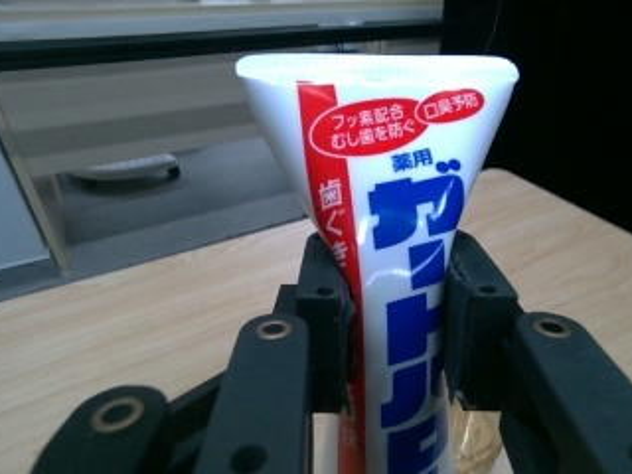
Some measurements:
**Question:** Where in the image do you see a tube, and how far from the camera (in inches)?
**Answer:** (407,297), 3.3 inches

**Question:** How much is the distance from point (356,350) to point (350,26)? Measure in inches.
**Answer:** Roughly 49.3 inches

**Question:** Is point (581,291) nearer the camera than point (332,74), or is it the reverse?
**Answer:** Point (332,74)

